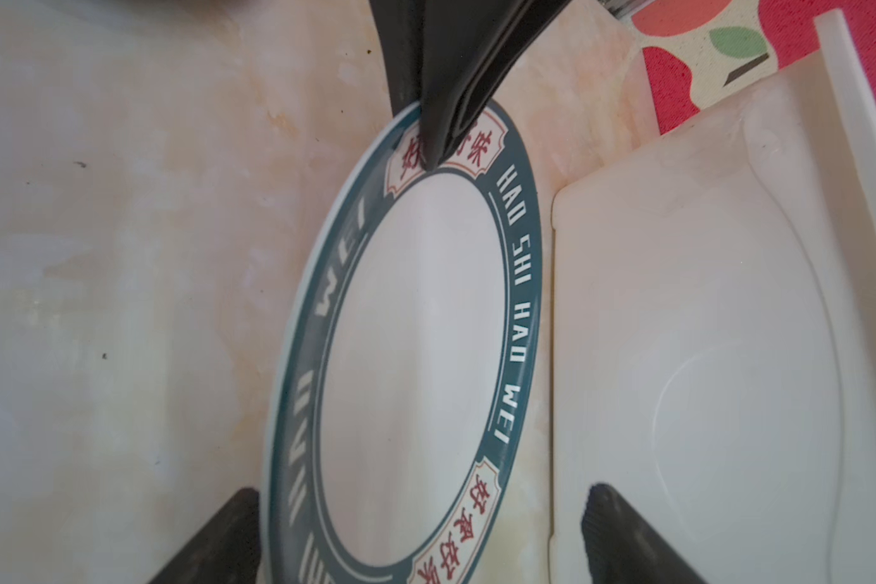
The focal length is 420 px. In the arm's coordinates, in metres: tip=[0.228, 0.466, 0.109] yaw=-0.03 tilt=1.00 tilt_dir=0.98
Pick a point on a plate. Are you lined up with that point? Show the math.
Plate: pixel (406, 369)
Spot straight below the gripper: (349, 493)
Offset right in the image ≈ 0.025 m
Offset up in the image ≈ 0.033 m
Image right, in the arm's axes = (cos(yaw), sin(yaw)) = (cos(-0.03), sin(-0.03)) = (1.000, -0.030)
Image up, in the arm's axes = (-sin(yaw), cos(yaw)) = (0.030, 1.000)
Move = offset right × image right + offset up × image up = 0.025 × (1.000, -0.030) + 0.033 × (0.030, 1.000) = (0.026, 0.032) m
New position = tip + move = (0.228, 0.466) + (0.026, 0.032) = (0.254, 0.498) m
Length of the move = √(0.026² + 0.032²) = 0.041 m
Lined up (within 0.02 m)? 0.041 ≥ 0.02, so no
